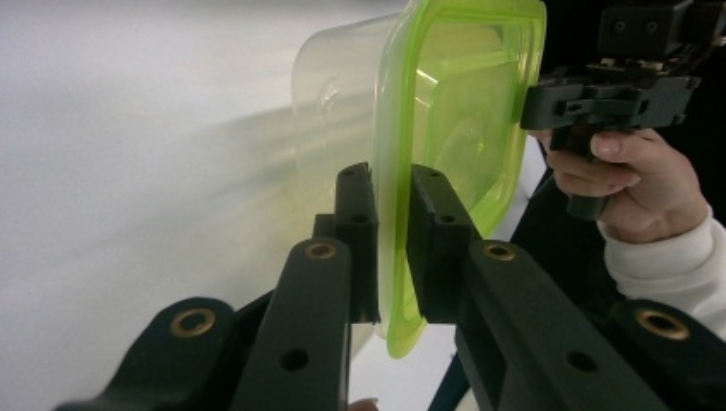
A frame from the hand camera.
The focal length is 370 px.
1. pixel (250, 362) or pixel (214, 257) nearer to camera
Pixel (250, 362) sits closer.
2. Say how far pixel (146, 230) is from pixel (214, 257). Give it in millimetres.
I get 22 mm.
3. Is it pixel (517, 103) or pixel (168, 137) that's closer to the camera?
pixel (168, 137)
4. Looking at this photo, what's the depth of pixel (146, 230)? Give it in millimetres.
It's roughly 106 mm from the lens.
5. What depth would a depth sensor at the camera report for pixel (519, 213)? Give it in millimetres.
Estimated at 382 mm.
